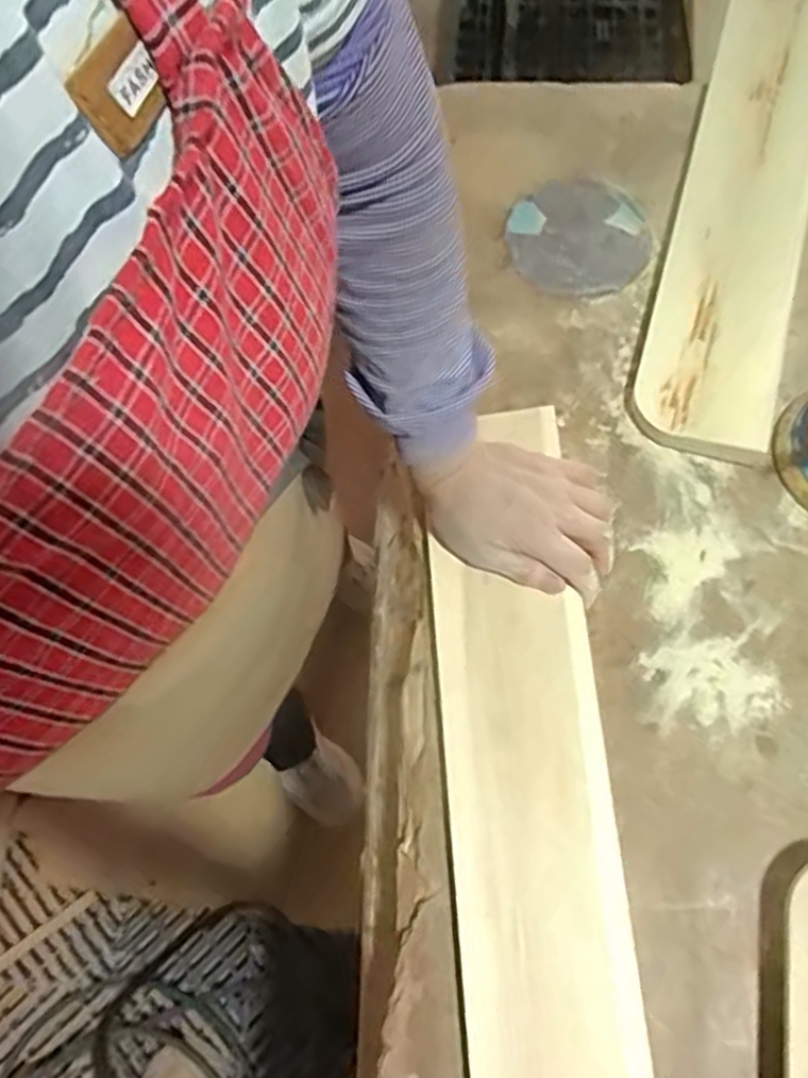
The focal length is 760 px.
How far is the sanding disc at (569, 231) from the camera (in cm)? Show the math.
Edge pixels: (503, 240), (653, 240)
Physical span ≈ 12.0 cm
Span in the image = 653 − 503 = 150 px
Depth = focal length × physical span / span in the image = 760 × 12.0 / 150 = 60.8 cm
